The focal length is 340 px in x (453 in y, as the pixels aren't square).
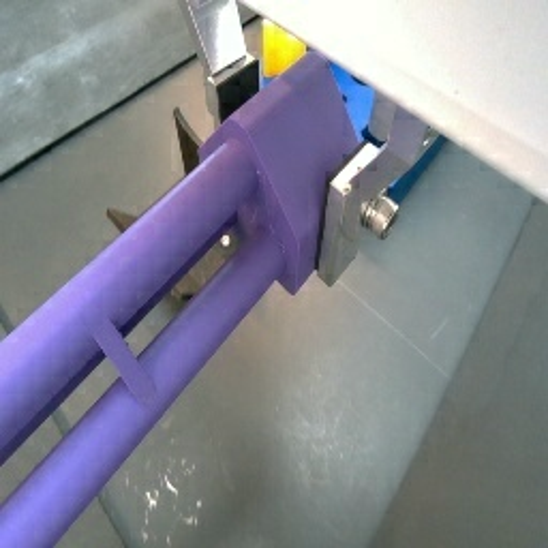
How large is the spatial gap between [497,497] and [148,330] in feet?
0.940

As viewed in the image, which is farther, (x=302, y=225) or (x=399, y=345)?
(x=399, y=345)

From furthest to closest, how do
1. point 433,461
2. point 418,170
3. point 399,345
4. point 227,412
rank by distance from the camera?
1. point 418,170
2. point 399,345
3. point 227,412
4. point 433,461

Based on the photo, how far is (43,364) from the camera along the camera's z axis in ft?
0.271

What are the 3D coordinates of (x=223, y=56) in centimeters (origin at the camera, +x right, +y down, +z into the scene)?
(-1.7, -6.4, 13.0)

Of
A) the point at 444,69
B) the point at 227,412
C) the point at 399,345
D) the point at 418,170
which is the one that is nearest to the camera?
the point at 444,69

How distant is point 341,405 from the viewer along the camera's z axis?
0.937 ft

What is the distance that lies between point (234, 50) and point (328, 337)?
0.741 ft

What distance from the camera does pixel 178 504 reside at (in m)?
0.252

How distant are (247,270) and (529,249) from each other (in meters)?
0.354

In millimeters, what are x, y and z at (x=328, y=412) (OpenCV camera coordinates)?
(52, 88, 283)

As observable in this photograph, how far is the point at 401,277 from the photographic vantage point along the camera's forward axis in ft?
1.135

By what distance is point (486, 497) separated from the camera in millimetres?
206

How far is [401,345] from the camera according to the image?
311mm

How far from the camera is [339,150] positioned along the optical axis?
121 millimetres

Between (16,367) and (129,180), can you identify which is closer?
(16,367)

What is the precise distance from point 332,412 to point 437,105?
9.70 inches

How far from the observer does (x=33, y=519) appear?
0.289ft

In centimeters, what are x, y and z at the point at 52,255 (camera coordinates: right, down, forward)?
(-23.4, -1.5, 36.0)

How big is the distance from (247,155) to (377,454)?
0.758 feet

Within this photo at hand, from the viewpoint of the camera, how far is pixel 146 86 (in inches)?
19.87

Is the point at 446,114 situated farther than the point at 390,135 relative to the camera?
No

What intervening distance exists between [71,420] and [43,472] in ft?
0.728
